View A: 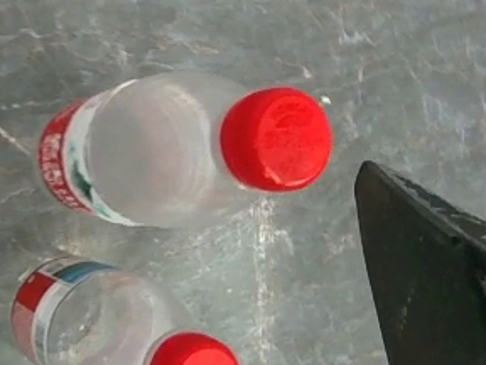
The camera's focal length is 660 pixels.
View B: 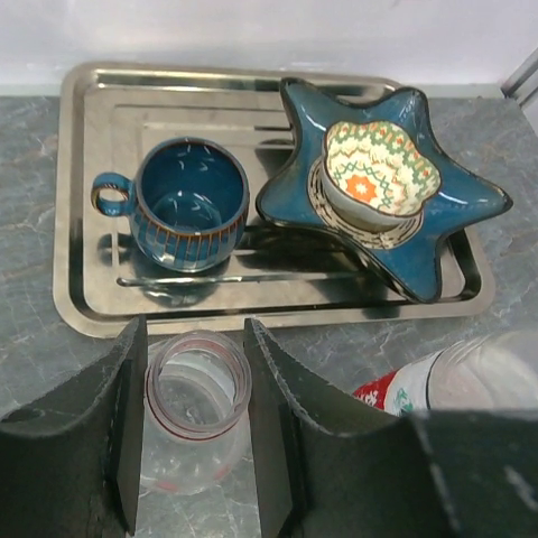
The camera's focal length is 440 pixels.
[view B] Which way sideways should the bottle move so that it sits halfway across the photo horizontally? Left
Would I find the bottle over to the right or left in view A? Left
